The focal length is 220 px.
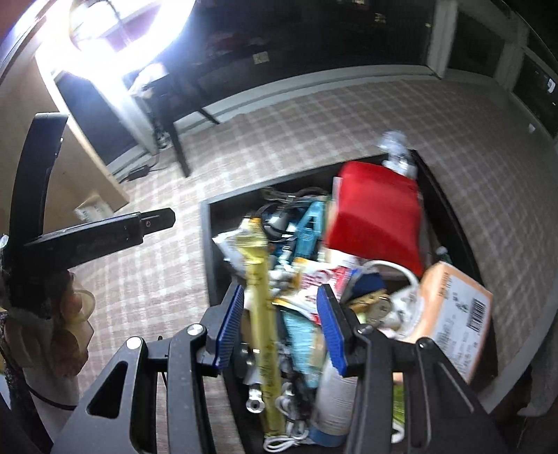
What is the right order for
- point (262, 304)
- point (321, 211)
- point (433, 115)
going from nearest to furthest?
point (262, 304)
point (321, 211)
point (433, 115)

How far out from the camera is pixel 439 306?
0.455 feet

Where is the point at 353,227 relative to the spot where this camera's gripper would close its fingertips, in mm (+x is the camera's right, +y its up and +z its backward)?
(70, 44, -69)

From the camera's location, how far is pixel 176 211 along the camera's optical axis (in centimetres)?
34.1

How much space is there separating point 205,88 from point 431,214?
509 mm

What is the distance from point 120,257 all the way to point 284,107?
1.514 ft

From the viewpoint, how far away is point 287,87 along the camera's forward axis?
1.338 ft

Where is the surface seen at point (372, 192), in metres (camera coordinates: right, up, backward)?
(0.097, 0.045, -0.206)

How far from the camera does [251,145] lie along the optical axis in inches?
14.80

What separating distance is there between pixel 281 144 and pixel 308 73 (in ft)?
0.830

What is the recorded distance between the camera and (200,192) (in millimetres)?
349

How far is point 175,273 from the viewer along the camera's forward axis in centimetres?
29.6

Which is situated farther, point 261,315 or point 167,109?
point 167,109

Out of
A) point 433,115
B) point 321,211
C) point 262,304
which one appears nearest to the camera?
point 262,304

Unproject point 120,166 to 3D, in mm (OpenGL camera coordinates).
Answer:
(-413, 177, -418)

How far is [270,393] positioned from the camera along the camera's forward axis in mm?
173

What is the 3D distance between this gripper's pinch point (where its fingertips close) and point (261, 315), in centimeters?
5.3

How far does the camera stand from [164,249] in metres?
0.315

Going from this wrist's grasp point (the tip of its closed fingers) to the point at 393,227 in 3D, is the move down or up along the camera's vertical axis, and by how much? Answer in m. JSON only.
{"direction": "up", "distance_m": 0.044}

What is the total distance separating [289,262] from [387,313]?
122mm

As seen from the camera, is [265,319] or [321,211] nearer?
[265,319]

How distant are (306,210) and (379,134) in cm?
23.7

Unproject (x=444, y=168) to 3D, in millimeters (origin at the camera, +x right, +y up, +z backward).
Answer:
(307, 124, -297)

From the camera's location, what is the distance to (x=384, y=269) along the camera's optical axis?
0.196 meters

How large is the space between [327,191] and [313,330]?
0.183 metres

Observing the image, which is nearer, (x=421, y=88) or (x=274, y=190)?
(x=274, y=190)

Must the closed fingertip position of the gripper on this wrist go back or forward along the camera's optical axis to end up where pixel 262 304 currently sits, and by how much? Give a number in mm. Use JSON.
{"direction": "forward", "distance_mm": 39}
